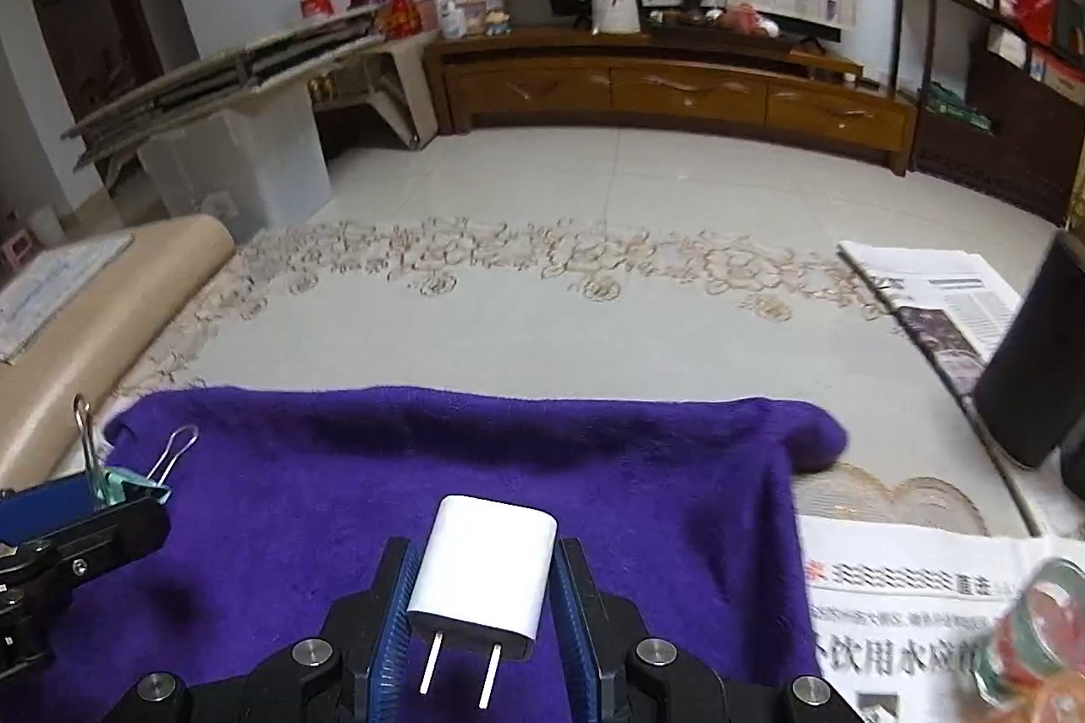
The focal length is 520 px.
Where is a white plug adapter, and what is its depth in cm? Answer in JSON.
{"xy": [481, 576], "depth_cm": 10.1}
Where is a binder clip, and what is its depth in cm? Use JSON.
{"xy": [122, 475], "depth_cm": 14.3}
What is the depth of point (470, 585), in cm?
10.0
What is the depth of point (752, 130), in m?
1.461
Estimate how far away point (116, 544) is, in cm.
12.5
